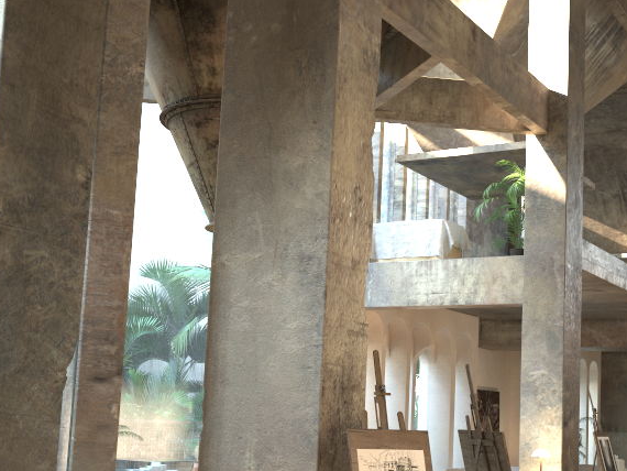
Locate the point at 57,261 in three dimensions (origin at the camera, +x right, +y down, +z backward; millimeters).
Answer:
(-2463, 259, -9536)

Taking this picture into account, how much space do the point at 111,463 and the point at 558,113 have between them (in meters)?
8.84

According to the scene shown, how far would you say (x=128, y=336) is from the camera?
51.8 meters

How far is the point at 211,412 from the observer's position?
7.38 meters

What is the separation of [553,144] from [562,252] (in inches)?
61.3

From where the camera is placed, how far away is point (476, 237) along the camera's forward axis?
22.1 meters

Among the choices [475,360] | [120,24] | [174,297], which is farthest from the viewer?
[174,297]

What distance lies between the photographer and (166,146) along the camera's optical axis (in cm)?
5663

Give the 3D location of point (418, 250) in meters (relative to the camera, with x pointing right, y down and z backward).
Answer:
(1.71, 0.25, -15.63)

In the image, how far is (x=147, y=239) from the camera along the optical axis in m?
56.9

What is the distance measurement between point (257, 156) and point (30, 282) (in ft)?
9.93

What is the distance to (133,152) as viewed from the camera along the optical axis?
7516 mm

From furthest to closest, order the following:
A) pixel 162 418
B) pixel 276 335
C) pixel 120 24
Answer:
pixel 162 418 > pixel 120 24 > pixel 276 335

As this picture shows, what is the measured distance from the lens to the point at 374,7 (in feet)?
25.7

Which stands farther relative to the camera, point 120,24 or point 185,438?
point 185,438

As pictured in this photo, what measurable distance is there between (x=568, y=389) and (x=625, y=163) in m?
13.6

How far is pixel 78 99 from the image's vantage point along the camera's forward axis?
9.91m

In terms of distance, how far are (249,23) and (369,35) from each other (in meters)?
0.96

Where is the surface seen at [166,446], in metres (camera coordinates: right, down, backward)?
(-7.88, 11.36, -52.07)

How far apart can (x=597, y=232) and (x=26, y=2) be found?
2057 cm

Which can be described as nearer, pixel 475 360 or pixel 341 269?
pixel 341 269

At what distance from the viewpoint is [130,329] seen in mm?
53547

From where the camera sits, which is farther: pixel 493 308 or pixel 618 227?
pixel 618 227
